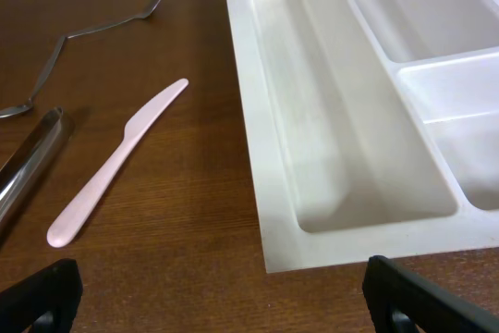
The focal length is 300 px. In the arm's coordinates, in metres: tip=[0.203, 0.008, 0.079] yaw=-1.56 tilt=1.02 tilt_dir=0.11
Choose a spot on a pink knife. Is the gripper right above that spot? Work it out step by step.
Pink knife: pixel (62, 231)
Spot straight below the gripper: (248, 310)
Error right in the picture ≈ -0.132 m
Error up in the picture ≈ 0.051 m
Picture right, in the arm's axes = (cos(yaw), sin(yaw)) = (cos(-1.56), sin(-1.56)) = (0.011, -1.000)
Picture up, in the arm's axes = (-sin(yaw), cos(yaw)) = (1.000, 0.011)
Move = error right · picture right + error up · picture up = -0.132 · (0.011, -1.000) + 0.051 · (1.000, 0.011) = (0.050, 0.133) m
Goal = tip + move = (0.203, 0.008) + (0.050, 0.133) = (0.253, 0.141) m
Length of the move = √(0.050² + 0.133²) = 0.142 m
Lined up (within 0.02 m)? 0.142 ≥ 0.02, so no
